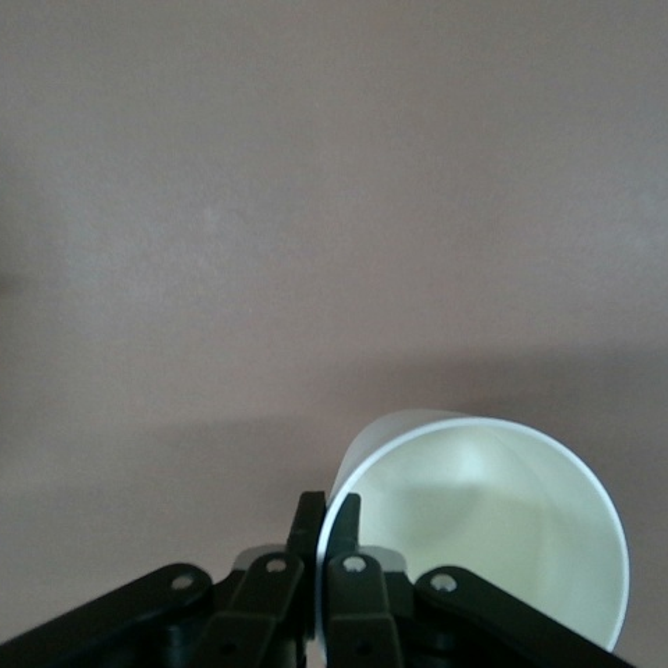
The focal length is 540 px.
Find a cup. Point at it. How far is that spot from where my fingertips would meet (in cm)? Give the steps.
Where the fingertips would meet: at (328, 544), depth ≈ 16.4 cm
Cup: at (483, 494), depth ≈ 20.1 cm
Ahead = object depth - fingertip depth = 20.1 - 16.4 = 3.7 cm
Right of the fingertips ≈ 5.6 cm
Down from the fingertips ≈ -0.4 cm
Distance = √(ahead² + right² + down²) = √(3.7² + 5.6² + (-0.4)²) = 6.7 cm
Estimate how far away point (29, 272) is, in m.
0.28
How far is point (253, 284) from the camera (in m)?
0.29
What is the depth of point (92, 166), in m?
0.28
